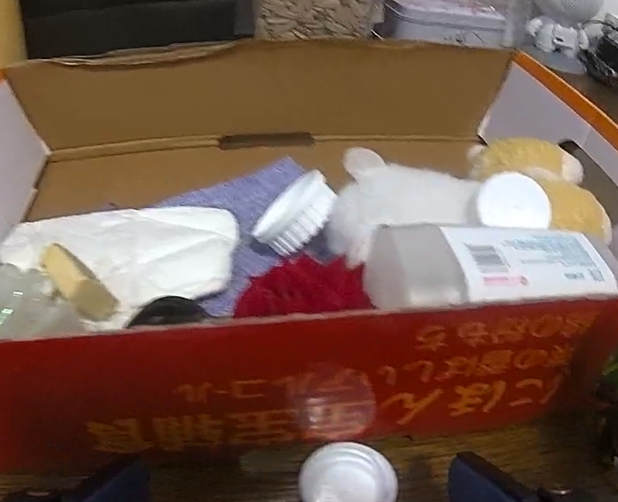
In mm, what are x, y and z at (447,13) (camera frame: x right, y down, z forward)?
(123, -216, 450)

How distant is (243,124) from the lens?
0.34 metres

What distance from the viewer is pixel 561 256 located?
16.0 cm

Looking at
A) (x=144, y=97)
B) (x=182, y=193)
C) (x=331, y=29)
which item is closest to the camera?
(x=182, y=193)

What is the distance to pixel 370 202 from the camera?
0.704 feet

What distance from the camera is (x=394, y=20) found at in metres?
0.47

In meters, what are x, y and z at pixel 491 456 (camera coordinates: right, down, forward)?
(0.066, 0.071, 0.177)

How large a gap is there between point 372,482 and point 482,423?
0.05 metres

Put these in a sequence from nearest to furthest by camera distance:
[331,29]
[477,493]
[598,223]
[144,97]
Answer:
[477,493], [598,223], [144,97], [331,29]

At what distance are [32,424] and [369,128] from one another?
0.909ft

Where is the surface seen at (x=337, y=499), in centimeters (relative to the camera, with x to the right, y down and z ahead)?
(0.9, 7.5, 15.4)

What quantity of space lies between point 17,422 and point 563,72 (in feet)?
2.01

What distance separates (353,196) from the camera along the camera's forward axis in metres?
0.22

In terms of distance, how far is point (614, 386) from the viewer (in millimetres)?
179

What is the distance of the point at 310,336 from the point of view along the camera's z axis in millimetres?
131

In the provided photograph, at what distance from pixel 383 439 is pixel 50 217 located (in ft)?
0.70

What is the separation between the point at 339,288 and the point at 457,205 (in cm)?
6.1

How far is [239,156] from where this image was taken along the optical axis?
1.089ft

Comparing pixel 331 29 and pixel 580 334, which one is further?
pixel 331 29

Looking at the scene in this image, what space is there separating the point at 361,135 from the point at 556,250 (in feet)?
0.69

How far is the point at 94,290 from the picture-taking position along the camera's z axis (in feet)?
0.62

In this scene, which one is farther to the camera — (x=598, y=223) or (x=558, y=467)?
(x=598, y=223)
